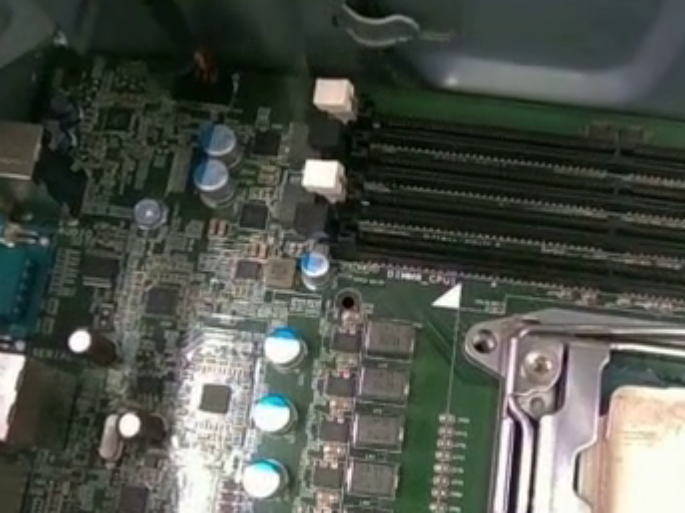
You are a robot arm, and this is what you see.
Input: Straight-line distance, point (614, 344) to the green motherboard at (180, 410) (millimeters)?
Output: 99
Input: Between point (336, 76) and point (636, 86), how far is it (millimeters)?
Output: 74
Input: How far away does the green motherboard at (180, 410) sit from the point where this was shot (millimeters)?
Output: 180
